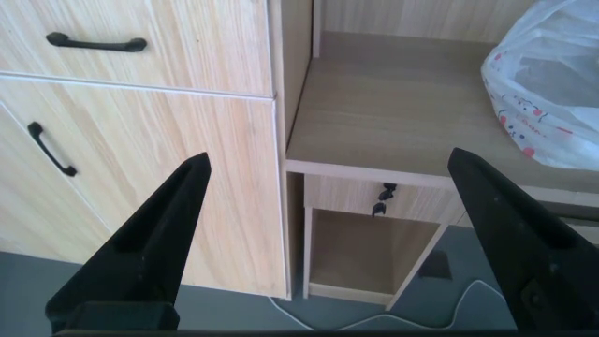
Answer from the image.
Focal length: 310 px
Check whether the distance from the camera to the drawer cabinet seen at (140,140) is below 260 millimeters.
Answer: no
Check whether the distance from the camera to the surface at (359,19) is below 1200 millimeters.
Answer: yes
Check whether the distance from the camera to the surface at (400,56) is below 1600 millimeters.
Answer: yes
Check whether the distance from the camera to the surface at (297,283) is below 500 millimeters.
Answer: no
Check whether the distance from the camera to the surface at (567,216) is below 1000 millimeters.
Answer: yes
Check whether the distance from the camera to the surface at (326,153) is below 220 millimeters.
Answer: no
